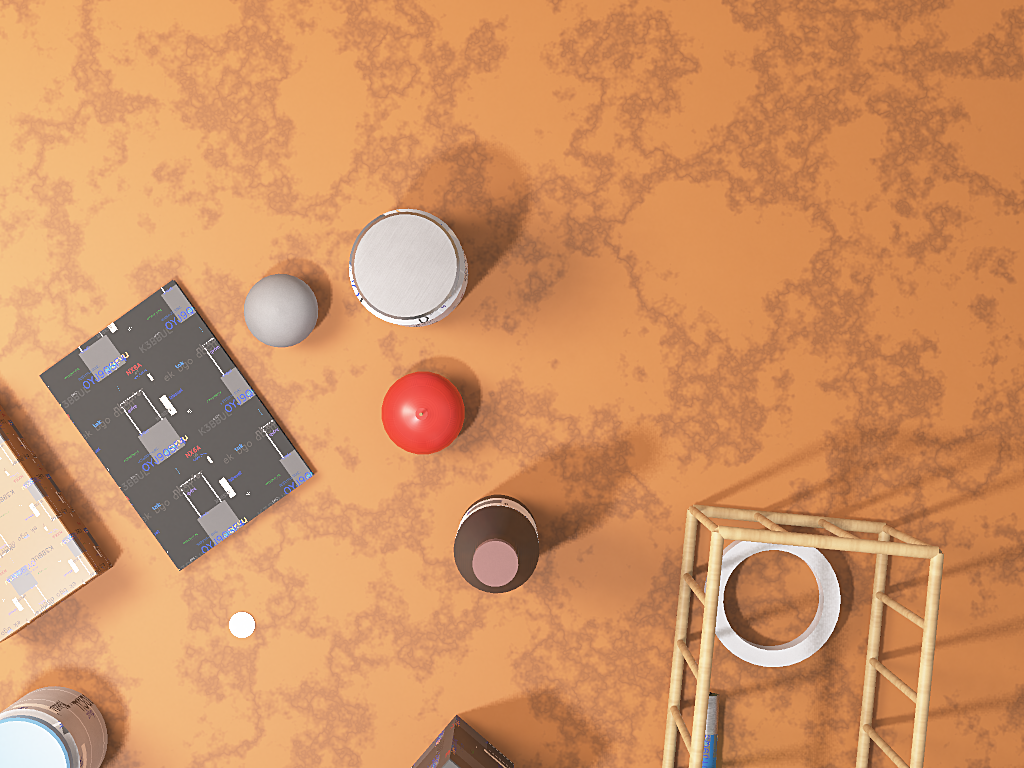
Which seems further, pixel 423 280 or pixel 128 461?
pixel 128 461

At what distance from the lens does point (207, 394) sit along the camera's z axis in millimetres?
1586

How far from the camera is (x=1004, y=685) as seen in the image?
62.96 inches

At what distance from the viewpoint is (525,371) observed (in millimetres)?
1596

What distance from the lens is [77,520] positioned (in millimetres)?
1586

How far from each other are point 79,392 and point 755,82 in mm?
565

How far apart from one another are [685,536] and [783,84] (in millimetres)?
352

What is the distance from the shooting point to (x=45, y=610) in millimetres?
1541

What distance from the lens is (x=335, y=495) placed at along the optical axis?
1.598m

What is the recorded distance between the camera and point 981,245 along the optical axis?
1.595 meters

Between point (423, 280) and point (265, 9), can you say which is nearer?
point (423, 280)

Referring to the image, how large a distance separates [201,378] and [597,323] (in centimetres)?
30.4

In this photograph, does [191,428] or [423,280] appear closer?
[423,280]

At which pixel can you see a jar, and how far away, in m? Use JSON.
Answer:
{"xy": [408, 268], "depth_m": 1.461}

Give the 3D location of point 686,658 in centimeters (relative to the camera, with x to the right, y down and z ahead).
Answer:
(12.5, 19.7, 150.1)

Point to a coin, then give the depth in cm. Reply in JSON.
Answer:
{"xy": [242, 624], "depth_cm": 159.7}

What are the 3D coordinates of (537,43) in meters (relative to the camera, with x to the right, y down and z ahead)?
(0.019, -0.259, 1.593)

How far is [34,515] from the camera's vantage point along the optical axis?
1.539m

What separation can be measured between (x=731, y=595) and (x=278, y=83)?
52.2 cm
